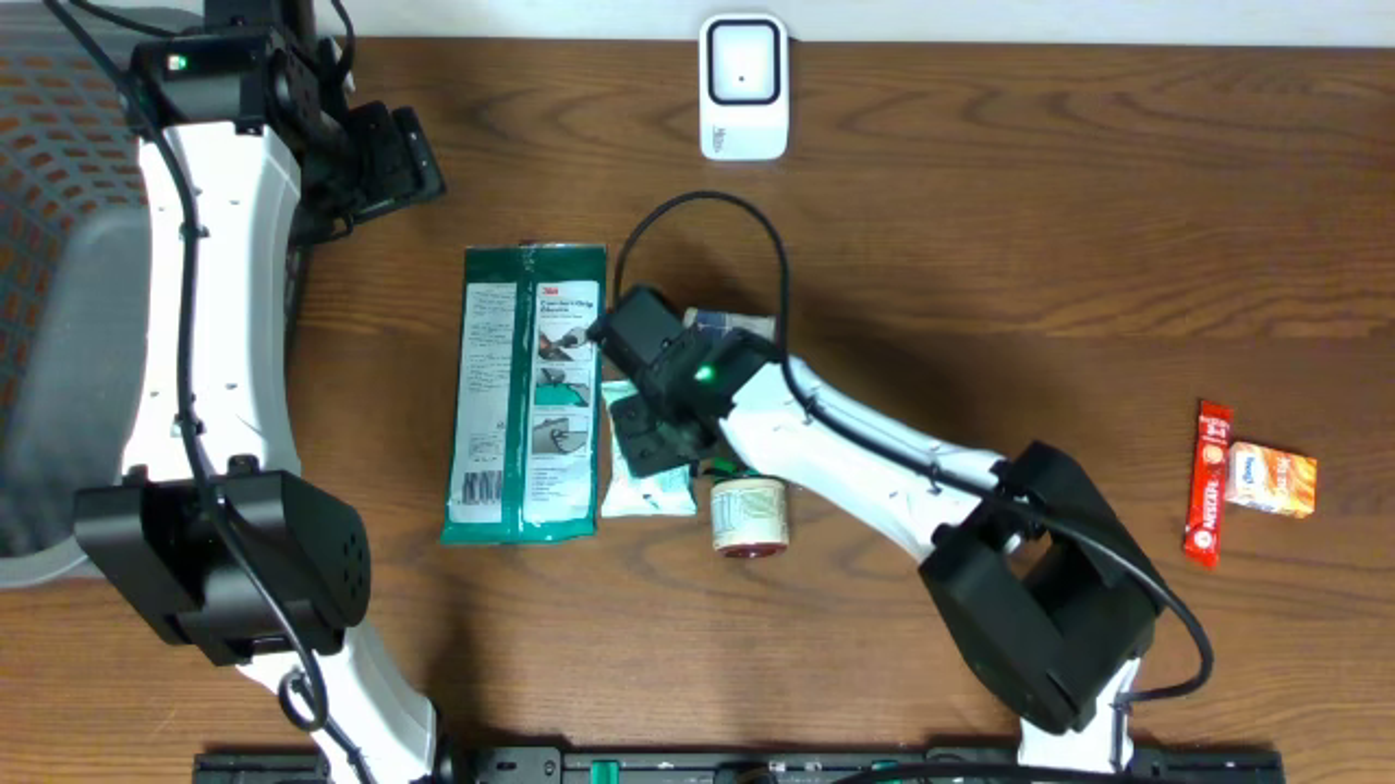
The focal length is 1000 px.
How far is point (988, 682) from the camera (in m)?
0.530
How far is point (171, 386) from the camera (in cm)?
45.0
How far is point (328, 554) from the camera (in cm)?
48.0
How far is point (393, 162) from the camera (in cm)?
67.7
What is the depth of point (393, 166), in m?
0.677
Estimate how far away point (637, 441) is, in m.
0.797
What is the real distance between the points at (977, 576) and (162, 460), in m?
0.371
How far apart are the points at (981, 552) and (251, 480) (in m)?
0.331
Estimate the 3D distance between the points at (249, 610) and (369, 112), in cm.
35.6
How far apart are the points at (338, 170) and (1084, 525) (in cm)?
48.6
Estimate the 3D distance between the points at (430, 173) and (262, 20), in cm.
16.0
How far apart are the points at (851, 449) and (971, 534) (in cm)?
9.2
